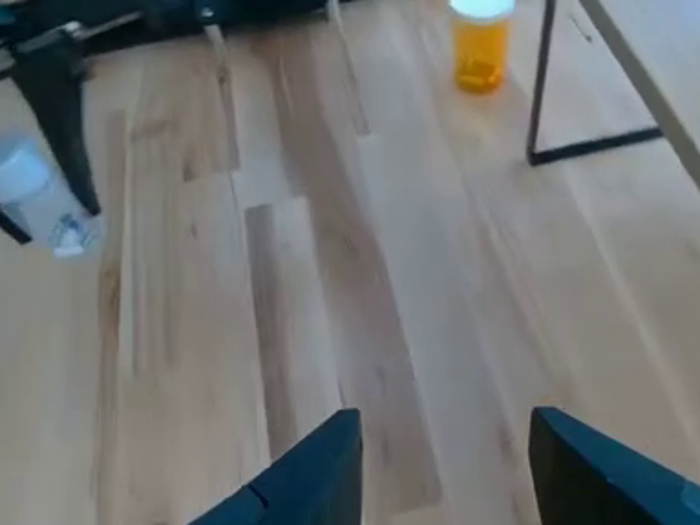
- wrist cam up-down from the gripper axis to the white-capped bottle at (11, 172): up by 0.028 m
- wrist cam up-down from the gripper axis to the yellowish bottle at (470, 28): up by 0.109 m
- the white-capped bottle at (11, 172) side relative to gripper (left/right): left
- the yellowish bottle at (470, 28) left-right relation to gripper: right
- the yellowish bottle at (470, 28) forward separation from the gripper tips along the gripper's axis: 0.372 m
- axial distance tip to the white-capped bottle at (11, 172): 0.183 m
